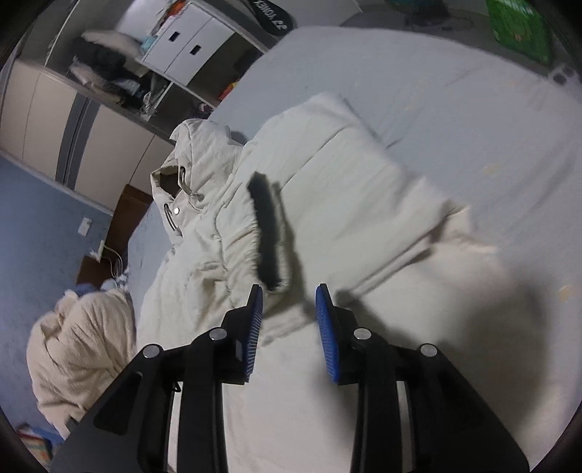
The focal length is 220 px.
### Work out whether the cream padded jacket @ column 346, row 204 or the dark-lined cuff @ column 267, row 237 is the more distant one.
The dark-lined cuff lies farther out.

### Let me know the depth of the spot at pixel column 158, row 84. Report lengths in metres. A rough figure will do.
About 1.05 m.

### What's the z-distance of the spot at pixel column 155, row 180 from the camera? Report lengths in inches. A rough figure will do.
About 16 in.

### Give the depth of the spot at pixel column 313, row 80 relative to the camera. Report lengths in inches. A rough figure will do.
Somewhere near 13 in.

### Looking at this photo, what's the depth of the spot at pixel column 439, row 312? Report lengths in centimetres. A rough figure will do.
I'd say 9 cm.

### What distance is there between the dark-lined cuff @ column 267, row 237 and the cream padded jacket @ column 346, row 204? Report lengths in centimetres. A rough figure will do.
Best guess: 6 cm.

